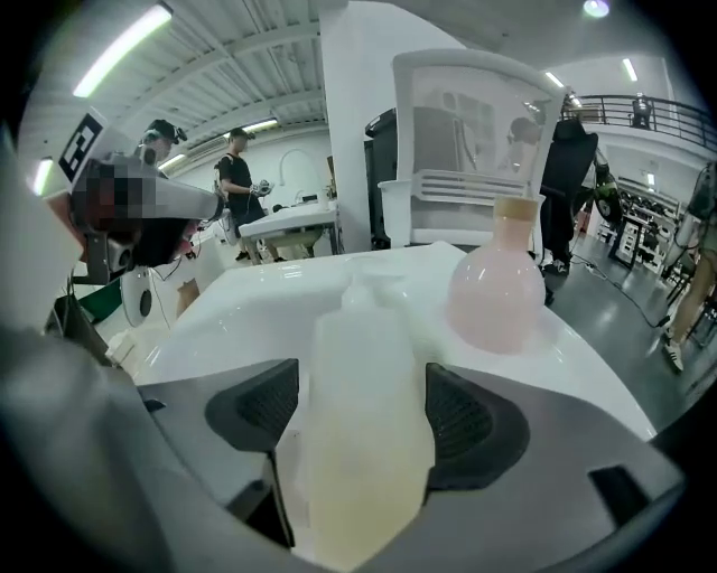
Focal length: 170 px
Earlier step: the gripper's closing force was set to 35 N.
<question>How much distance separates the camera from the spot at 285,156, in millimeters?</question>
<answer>3374 mm</answer>
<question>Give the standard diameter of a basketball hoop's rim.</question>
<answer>18 inches (about 46 cm)</answer>
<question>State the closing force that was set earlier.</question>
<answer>The closing force was set to 35 N.</answer>
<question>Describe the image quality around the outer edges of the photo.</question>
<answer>The edges are dark and distorted, as if seen through a fisheye lens.</answer>
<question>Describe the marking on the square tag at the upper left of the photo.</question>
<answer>Black-and-white square marker pattern</answer>
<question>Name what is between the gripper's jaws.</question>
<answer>A translucent pump bottle</answer>
